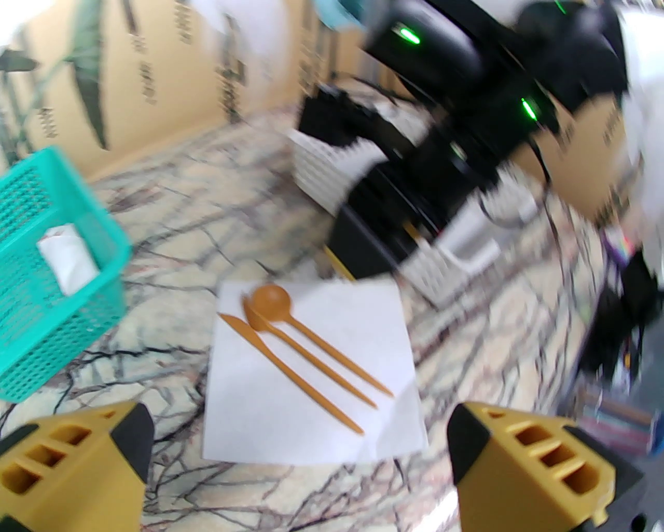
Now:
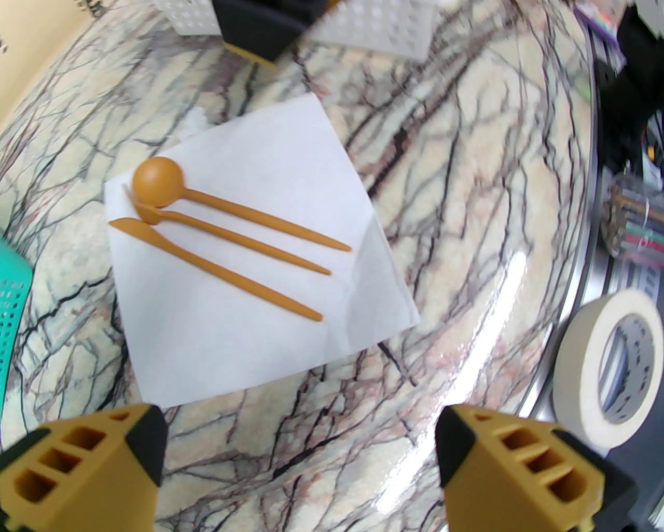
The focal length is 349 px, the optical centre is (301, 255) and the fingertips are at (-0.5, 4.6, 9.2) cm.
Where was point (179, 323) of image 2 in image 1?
[258, 406]
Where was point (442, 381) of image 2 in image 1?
[429, 493]
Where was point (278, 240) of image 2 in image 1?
[348, 375]
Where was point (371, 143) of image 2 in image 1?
[425, 330]
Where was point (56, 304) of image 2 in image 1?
[142, 349]
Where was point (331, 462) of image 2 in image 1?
[337, 530]
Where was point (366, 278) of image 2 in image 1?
[399, 416]
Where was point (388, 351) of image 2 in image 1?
[399, 465]
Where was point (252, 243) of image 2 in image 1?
[330, 372]
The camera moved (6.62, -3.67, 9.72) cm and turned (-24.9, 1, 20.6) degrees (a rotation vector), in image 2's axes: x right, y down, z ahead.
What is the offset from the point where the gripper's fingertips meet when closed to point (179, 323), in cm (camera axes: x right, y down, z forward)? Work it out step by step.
Match in image 1: (258, 406)
Lens distortion: too large to triangulate
Estimated depth: about 22.6 cm
Right of the camera: about -8.4 cm
Down from the camera: about 4.7 cm
Offset = (right, down, depth) - fingertips = (-8.4, 4.7, 22.6) - (-0.5, 4.6, 9.2) = (-7.9, 0.1, 13.4) cm
Would the fingertips close on that exact spot? no
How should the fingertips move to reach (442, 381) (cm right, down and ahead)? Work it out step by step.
Match in image 1: (429, 493)
Lens distortion: too large to triangulate
Estimated depth: about 19.7 cm
Right of the camera: about 9.0 cm
Down from the camera: about 8.0 cm
Offset = (right, down, depth) - fingertips = (9.0, 8.0, 19.7) - (-0.5, 4.6, 9.2) = (9.5, 3.4, 10.5) cm
Would the fingertips close on that exact spot? no
